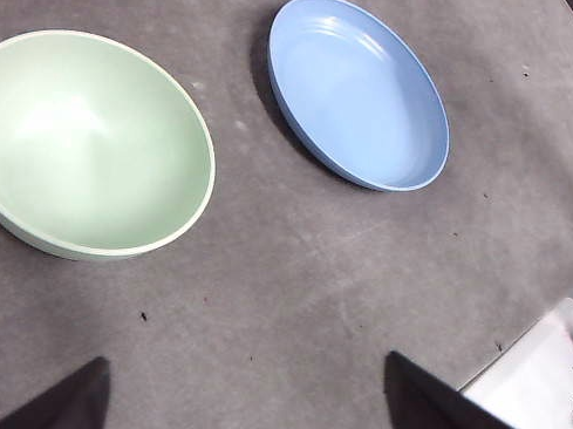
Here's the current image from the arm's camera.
**How far left or right of the fingertips is the plate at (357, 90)? Answer in a sentence.**
Lining my fingers up with the plate takes a sideways move of 10.1 cm right.

**How much should the hand move in the plane perpendicular to the gripper's axis to point right at the bowl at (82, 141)? Answer in a sentence.**
In the plane perpendicular to the gripper's axis, the tool must move to align with the bowl by 10.5 cm left and 1.4 cm up.

**What is the depth value of the plate? Answer in a sentence.**
Along the camera's viewing axis, the plate is 50.0 cm out.

